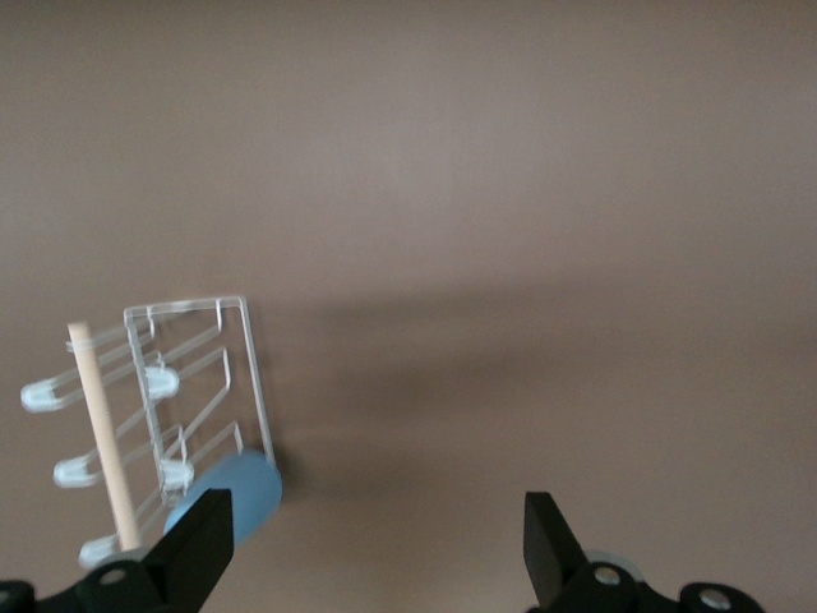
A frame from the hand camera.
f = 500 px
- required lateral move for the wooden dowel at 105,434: left
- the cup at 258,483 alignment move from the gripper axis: 147 millimeters left, 141 millimeters down
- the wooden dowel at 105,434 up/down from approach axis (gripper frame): 51 millimeters down
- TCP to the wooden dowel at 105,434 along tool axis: 211 millimeters
